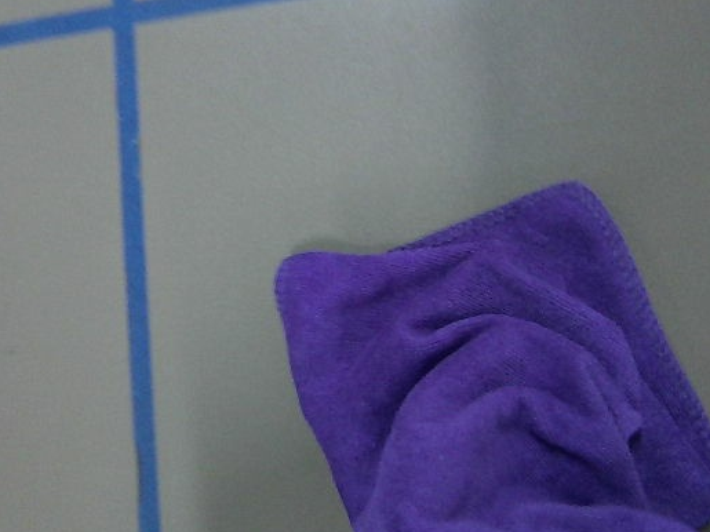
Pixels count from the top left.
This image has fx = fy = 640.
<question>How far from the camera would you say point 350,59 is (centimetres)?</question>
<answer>That's 25.4 centimetres.</answer>
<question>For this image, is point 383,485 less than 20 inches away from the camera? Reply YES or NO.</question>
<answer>YES.</answer>
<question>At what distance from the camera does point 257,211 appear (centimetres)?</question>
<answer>Roughly 26.1 centimetres.</answer>
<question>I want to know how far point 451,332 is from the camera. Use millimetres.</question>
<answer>Its depth is about 222 millimetres.</answer>
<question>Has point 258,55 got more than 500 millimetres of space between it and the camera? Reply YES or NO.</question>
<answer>NO.</answer>
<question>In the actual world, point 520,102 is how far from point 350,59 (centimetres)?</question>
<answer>That's roughly 6.8 centimetres.</answer>
